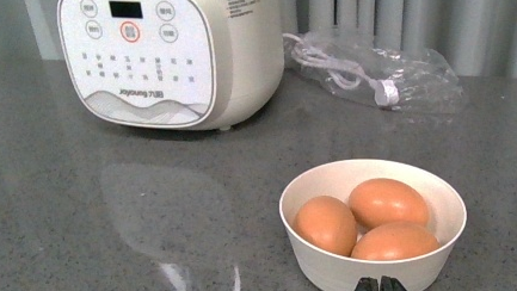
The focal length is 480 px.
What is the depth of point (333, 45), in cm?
64.2
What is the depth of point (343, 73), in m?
0.62
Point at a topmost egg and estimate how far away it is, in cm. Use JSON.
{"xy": [379, 202], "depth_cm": 32.5}
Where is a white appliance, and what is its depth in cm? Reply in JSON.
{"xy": [168, 11], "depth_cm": 41.2}
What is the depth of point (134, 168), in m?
0.44
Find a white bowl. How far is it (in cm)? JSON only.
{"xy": [336, 273], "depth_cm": 27.2}
